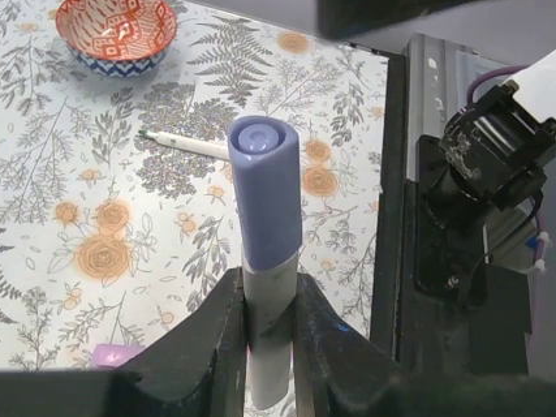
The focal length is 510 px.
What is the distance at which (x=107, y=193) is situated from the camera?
0.463m

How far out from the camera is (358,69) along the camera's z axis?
636 mm

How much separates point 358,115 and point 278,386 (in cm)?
48.8

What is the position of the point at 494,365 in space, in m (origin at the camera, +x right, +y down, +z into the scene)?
(0.188, 0.136, 0.439)

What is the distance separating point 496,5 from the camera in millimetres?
658

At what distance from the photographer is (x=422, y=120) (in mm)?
606

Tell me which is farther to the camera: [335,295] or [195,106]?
[195,106]

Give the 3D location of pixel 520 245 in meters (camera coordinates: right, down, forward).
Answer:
(0.248, 0.038, 0.521)

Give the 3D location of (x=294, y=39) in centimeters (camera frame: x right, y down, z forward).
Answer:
(2.1, -21.1, 64.4)

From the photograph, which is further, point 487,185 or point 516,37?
point 516,37

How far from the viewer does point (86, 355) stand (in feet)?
1.243

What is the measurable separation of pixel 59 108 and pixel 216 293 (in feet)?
1.493

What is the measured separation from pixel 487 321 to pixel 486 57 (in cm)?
40.5

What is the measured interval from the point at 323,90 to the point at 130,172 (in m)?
0.248

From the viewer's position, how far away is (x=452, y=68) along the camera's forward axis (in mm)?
676

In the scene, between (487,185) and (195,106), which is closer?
(487,185)

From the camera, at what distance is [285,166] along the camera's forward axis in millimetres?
87

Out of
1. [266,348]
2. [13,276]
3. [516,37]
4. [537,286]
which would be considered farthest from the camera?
[516,37]

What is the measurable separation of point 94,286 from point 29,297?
0.161 ft

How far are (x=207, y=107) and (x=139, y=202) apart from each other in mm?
142

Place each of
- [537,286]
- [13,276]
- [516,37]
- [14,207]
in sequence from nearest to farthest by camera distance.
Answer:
[13,276] → [14,207] → [537,286] → [516,37]

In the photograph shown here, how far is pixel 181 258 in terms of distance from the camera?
44.0cm

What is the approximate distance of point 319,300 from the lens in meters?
0.116
